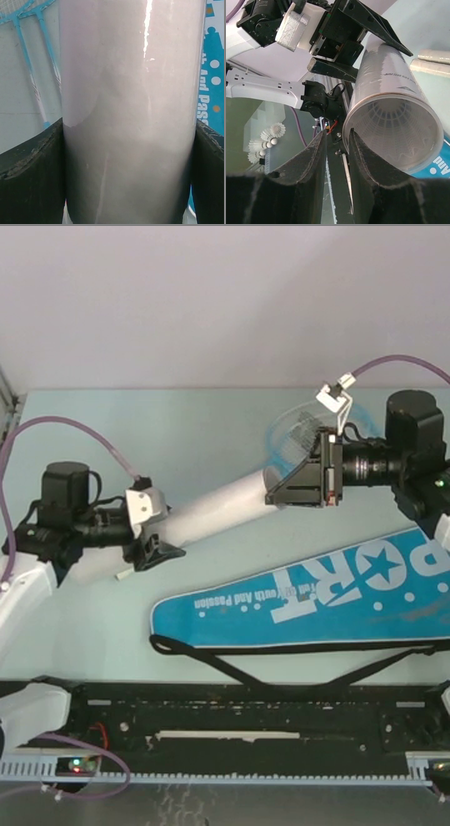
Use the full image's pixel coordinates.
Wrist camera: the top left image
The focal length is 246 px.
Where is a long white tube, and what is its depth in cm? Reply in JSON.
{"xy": [135, 38], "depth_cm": 8.7}
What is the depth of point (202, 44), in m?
0.105
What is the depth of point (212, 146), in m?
0.095
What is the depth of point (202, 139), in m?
0.107
